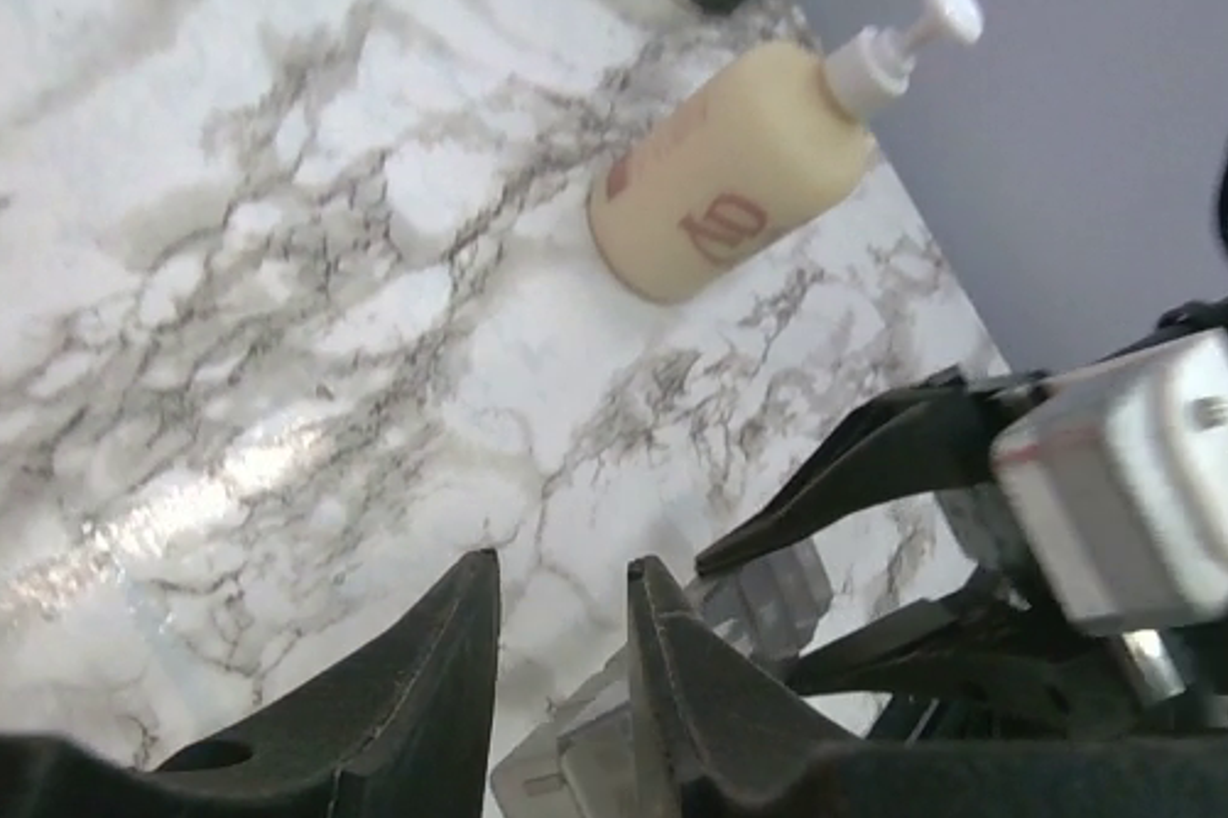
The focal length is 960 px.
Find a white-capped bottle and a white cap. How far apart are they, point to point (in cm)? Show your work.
White-capped bottle: pixel (768, 145), depth ≈ 39.3 cm
White cap: pixel (866, 72), depth ≈ 37.6 cm
Gap across the image ≈ 4.3 cm
Depth gap = 39.3 - 37.6 = 1.7 cm
Total distance = √(gap across the image² + depth gap²) = √(4.3² + 1.7²) = 4.6 cm
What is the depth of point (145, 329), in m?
0.323
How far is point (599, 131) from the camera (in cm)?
50.0
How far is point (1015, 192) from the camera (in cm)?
69.0
